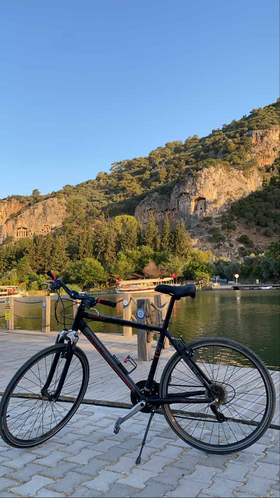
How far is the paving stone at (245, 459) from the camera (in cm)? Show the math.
Edge pixels: (230, 458), (257, 460)
Physical size ~ 16.6 cm
Size in pixels = sqrt((257 - 230)**2 + (460 - 458)**2) = 27 px
Focal length ~ 350 px
Depth = focal length * physical size / size in pixels = 350 * 16.6 / 27 = 215.2 cm
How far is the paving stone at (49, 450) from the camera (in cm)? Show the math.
Edge pixels: (30, 450), (65, 454)
Physical size ~ 23.3 cm
Size in pixels = sqrt((65 - 30)**2 + (454 - 450)**2) = 35 px
Depth = focal length * physical size / size in pixels = 350 * 23.3 / 35 = 233.0 cm
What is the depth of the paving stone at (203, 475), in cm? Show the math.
Edge pixels: (184, 479), (218, 469)
Physical size ~ 19.4 cm
Size in pixels = sqrt((218 - 184)**2 + (479 - 469)**2) = 35 px
Depth = focal length * physical size / size in pixels = 350 * 19.4 / 35 = 194.0 cm
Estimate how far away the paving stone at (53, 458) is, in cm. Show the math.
Edge pixels: (40, 465), (65, 453)
Physical size ~ 17.0 cm
Size in pixels = sqrt((65 - 40)**2 + (465 - 453)**2) = 28 px
Depth = focal length * physical size / size in pixels = 350 * 17.0 / 28 = 212.5 cm
